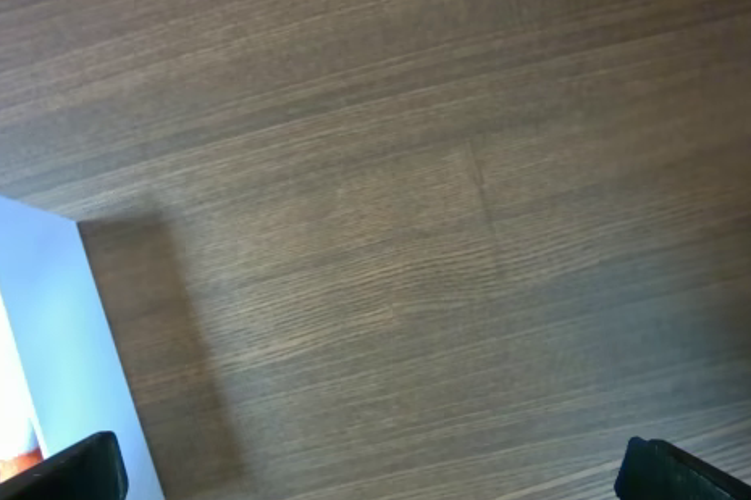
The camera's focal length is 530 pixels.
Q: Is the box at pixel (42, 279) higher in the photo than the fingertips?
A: yes
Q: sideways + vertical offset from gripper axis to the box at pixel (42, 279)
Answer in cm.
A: 18.9 left, then 5.3 down
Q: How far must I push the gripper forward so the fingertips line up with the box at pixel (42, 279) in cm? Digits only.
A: 18.2
